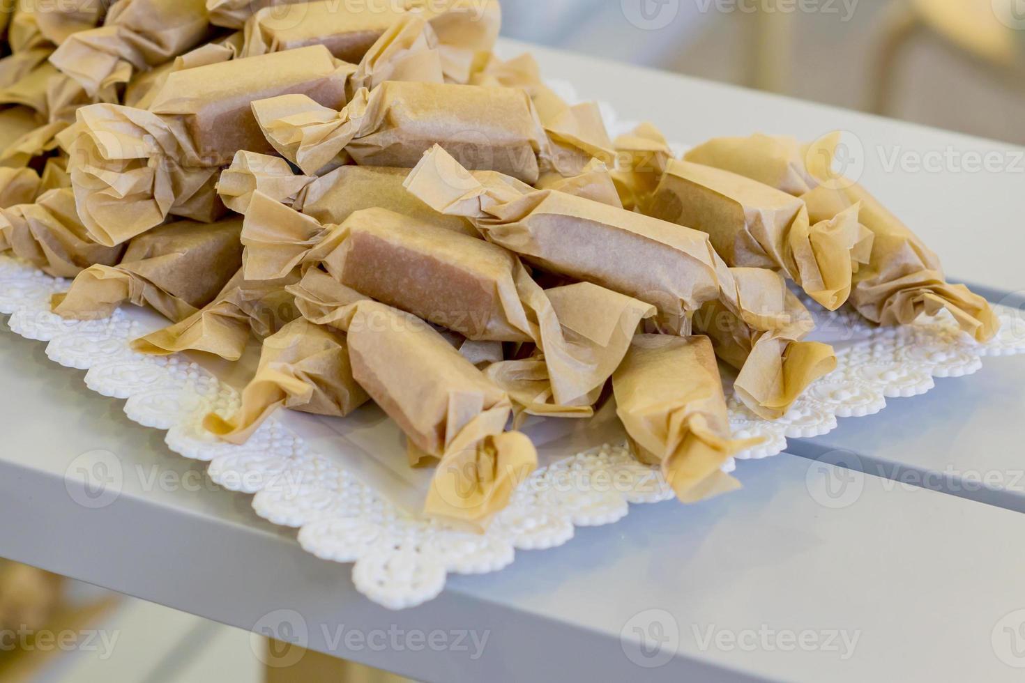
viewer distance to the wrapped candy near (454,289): 32.9 centimeters
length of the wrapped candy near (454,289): 8.5 centimeters
